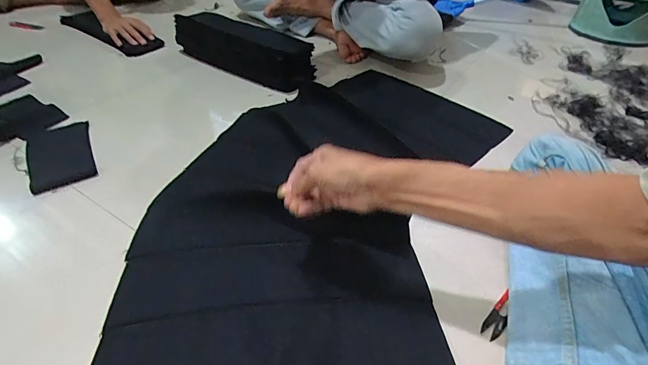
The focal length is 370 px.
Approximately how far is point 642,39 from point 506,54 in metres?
0.459

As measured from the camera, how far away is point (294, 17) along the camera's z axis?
3.614 feet

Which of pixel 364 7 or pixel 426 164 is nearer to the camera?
pixel 426 164

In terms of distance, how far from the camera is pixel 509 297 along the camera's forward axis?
1.511 ft

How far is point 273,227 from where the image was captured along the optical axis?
1.773 feet

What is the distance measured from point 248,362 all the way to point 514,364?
0.935ft

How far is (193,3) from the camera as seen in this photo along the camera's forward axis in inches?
53.96

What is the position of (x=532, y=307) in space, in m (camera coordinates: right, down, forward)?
(0.242, 0.145, 0.436)

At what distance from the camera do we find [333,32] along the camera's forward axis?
3.707ft

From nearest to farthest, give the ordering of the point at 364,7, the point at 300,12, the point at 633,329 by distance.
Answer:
the point at 633,329 < the point at 364,7 < the point at 300,12

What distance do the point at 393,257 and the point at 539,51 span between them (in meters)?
0.907

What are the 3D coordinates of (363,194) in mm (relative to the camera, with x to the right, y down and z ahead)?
(42, 12, 390)

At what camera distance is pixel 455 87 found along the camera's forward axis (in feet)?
3.013

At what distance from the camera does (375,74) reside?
954 millimetres

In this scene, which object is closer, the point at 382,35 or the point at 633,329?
the point at 633,329

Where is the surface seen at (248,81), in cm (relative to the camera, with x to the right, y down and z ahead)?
(-18.3, -24.4, 90.1)

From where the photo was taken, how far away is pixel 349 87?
36.14 inches

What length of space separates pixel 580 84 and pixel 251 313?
0.962 m

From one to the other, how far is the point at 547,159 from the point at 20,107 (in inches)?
36.97

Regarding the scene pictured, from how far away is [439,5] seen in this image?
1231mm

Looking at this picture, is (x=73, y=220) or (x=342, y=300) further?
(x=73, y=220)

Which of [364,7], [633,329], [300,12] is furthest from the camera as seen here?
[300,12]

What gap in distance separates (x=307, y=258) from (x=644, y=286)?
1.202 ft
